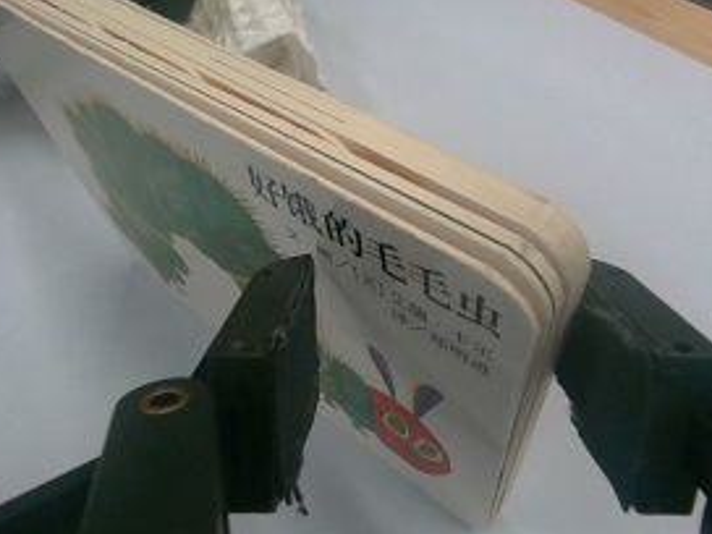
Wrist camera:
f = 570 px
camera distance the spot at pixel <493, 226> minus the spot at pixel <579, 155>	-20.6 cm
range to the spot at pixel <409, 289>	8.1 cm
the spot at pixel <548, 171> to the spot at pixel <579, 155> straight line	2.1 cm
